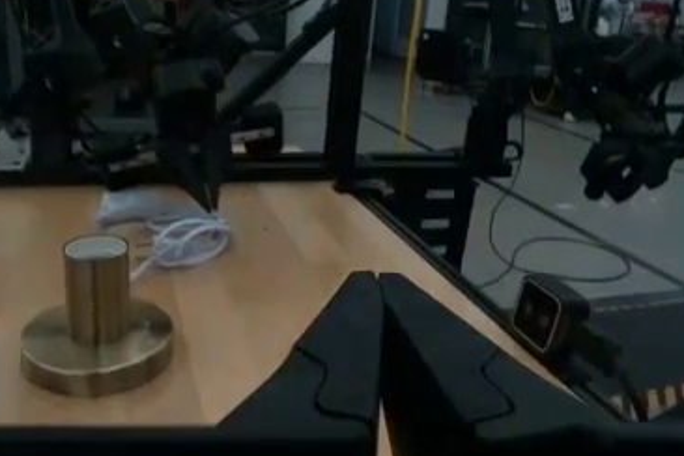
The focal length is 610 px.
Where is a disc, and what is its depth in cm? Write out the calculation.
Position in the image: (71, 369)
Edges: (22, 357), (171, 343)
Apparent size = sqrt((171 - 22)**2 + (357 - 343)**2) = 150 px
Real size ~ 8.8 cm
Distance = focal length * real size / apparent size = 610 * 8.8 / 150 = 35.8 cm
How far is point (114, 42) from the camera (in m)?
0.63
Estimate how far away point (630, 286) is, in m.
2.11
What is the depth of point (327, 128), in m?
0.79
